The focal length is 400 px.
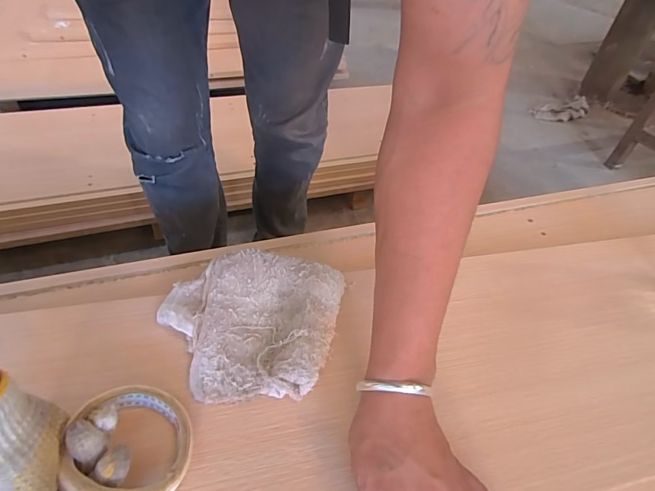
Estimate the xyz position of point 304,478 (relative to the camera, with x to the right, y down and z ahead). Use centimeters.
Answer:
(-1.9, 19.6, 33.3)

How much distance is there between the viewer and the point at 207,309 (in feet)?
1.363

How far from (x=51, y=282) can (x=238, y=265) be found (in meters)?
0.222

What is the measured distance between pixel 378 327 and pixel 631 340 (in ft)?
1.158

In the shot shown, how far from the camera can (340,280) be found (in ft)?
1.496

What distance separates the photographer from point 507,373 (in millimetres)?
419

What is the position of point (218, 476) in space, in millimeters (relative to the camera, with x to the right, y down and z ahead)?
(-90, 191, 326)

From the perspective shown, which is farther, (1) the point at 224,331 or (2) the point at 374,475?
(1) the point at 224,331

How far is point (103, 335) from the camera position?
41.3 centimetres

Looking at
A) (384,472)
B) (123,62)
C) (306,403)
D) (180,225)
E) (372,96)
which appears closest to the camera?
(384,472)

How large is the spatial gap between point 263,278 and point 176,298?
0.316ft

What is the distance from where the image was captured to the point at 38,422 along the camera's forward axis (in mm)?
272

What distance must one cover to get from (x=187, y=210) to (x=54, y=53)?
983 mm

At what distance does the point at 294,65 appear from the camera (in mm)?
615

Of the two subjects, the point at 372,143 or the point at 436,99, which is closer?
the point at 436,99

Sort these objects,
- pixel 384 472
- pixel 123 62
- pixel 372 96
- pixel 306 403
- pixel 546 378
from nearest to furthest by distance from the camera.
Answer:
pixel 384 472 < pixel 306 403 < pixel 546 378 < pixel 123 62 < pixel 372 96

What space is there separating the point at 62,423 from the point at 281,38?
54.2cm

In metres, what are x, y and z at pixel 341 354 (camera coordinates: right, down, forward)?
(0.015, 0.115, 0.416)

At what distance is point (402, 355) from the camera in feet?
0.973

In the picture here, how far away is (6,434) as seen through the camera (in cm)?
25.0

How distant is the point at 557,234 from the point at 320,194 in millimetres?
609

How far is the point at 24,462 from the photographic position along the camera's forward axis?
0.820 feet
